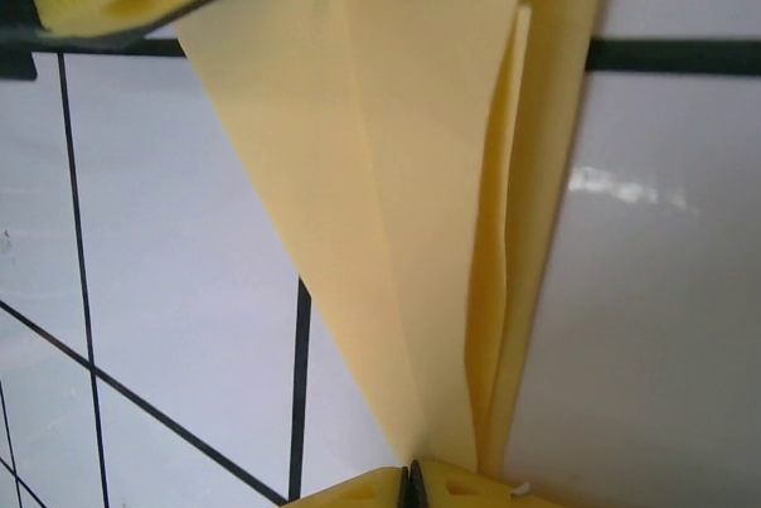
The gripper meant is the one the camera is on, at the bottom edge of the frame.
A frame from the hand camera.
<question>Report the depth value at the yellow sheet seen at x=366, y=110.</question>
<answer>about 8.3 cm</answer>
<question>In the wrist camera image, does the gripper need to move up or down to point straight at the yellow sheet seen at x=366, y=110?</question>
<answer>up</answer>
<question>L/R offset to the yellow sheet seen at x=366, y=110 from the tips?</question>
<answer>0.8 cm left</answer>
